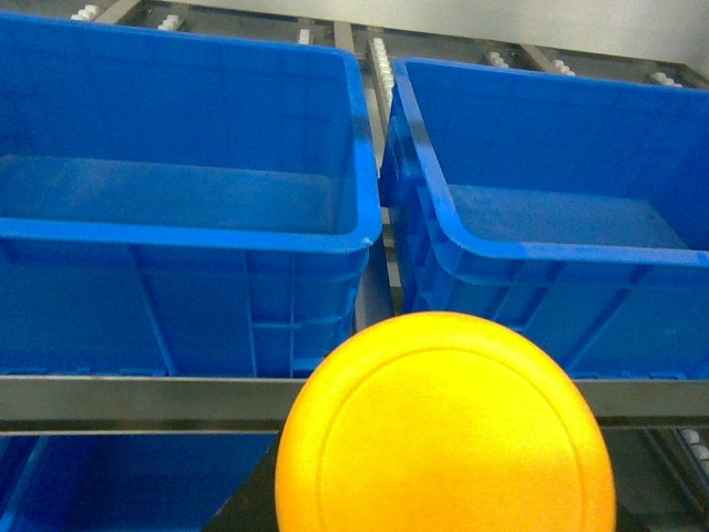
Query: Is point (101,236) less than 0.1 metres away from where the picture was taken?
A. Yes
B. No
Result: B
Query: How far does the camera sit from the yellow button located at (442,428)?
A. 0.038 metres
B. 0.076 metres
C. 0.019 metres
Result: B
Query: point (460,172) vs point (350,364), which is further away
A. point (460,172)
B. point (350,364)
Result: A
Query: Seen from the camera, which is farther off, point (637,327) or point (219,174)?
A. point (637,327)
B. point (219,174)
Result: B
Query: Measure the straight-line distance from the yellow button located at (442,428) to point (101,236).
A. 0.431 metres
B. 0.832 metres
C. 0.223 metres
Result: C
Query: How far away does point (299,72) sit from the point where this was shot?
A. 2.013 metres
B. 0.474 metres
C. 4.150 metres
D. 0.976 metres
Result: B
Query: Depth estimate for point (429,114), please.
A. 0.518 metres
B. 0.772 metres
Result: A
